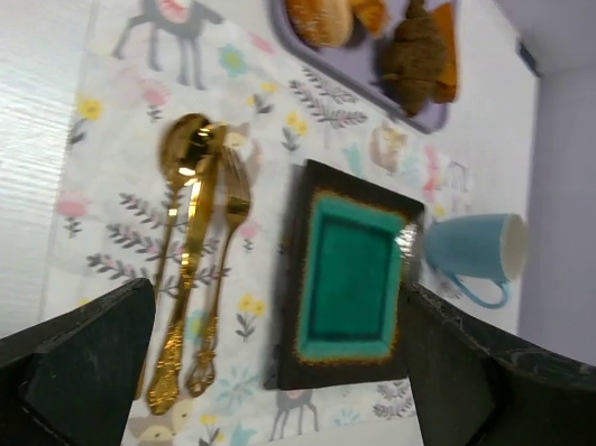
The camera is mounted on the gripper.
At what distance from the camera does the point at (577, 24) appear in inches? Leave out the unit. 30.3
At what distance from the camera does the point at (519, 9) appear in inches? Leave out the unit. 29.5
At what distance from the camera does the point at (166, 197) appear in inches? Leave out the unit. 12.7
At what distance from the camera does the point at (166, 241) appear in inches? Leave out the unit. 12.7
